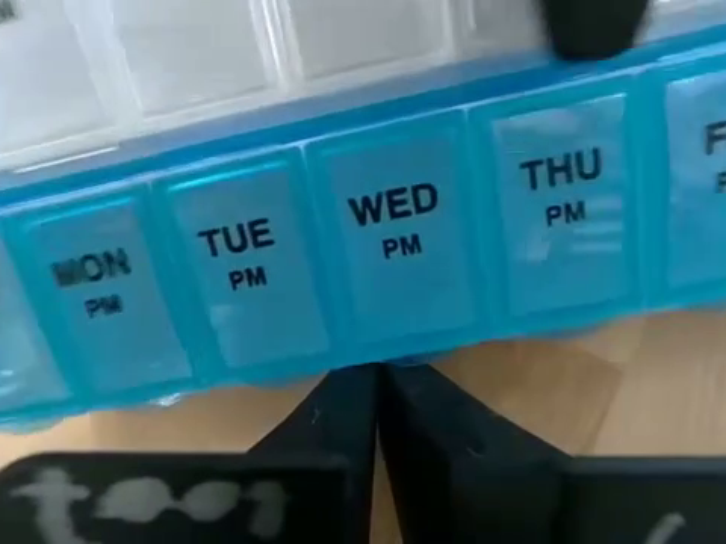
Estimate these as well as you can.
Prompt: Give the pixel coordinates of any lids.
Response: 392,227

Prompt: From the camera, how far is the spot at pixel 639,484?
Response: 4 centimeters

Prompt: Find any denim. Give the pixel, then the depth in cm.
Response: denim not found

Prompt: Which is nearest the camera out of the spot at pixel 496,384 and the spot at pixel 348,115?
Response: the spot at pixel 348,115

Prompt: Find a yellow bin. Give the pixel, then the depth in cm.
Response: not visible

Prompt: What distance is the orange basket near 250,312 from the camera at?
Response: not in frame

